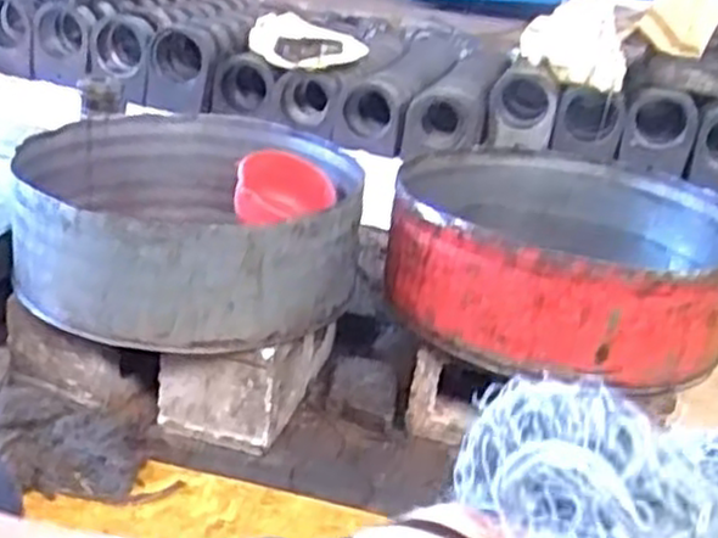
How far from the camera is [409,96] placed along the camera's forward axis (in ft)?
9.018

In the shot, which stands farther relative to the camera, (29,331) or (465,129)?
(465,129)

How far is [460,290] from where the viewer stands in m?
1.244

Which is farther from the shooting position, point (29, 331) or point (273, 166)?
point (273, 166)

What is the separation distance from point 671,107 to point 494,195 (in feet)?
4.576

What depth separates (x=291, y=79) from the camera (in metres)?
2.906

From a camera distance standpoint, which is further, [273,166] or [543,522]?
[273,166]

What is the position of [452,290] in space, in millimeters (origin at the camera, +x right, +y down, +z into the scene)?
(131, 30, 1261)

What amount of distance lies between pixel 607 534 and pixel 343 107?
8.747ft

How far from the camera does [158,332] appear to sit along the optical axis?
121.5 centimetres

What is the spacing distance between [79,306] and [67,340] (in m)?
0.121

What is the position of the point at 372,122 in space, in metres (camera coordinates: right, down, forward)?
(0.043, -0.470, 2.866)

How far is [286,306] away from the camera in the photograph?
48.81 inches

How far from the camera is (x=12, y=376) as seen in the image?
54.69 inches

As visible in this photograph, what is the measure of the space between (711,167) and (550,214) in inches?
50.90

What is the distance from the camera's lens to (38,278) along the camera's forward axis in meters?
1.265

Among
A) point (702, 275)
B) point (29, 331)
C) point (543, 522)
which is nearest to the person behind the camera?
point (543, 522)

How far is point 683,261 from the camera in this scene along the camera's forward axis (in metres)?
1.539

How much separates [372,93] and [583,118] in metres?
0.650

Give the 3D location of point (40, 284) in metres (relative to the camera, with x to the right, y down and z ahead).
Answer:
(-0.462, 0.022, 1.270)

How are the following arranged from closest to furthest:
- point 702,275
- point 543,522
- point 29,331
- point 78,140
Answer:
point 543,522 → point 702,275 → point 29,331 → point 78,140

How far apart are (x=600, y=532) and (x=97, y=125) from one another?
144.6 centimetres

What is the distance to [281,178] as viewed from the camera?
1.578 meters
